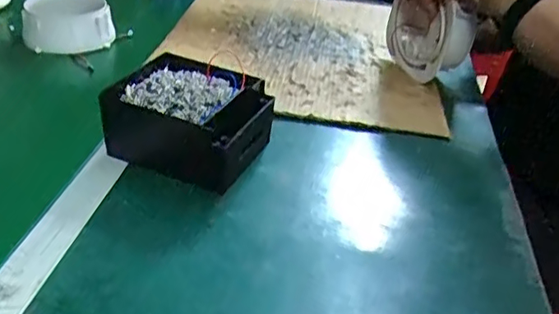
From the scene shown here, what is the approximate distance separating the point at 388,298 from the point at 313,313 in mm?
67

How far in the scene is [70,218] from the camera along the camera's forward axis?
0.484 m

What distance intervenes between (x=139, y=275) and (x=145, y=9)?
0.887 m

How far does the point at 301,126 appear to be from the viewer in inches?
26.76

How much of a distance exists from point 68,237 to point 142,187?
0.097 m

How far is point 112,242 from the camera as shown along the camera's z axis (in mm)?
477

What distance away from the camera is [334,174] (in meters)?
0.590

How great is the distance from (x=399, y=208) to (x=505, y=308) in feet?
0.468

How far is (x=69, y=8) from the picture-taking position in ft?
2.650

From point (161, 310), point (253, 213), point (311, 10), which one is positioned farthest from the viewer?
point (311, 10)

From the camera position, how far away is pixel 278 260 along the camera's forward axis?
0.468m

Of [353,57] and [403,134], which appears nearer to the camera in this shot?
[403,134]

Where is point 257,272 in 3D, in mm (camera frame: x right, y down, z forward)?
(-18, 96, 454)

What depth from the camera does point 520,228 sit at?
520 millimetres

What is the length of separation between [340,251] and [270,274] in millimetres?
72

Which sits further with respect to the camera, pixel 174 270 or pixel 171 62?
pixel 171 62

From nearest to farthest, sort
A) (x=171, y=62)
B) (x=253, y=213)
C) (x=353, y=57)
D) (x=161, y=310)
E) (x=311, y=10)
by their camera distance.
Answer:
(x=161, y=310)
(x=253, y=213)
(x=171, y=62)
(x=353, y=57)
(x=311, y=10)

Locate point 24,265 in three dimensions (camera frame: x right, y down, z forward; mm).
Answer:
(-204, 87, 435)

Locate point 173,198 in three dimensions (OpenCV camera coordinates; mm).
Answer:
(-103, 40, 529)

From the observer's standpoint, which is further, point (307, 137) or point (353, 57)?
point (353, 57)

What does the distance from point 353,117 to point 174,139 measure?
0.827ft

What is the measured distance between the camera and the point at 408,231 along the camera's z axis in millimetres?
518

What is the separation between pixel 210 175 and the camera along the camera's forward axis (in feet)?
1.758
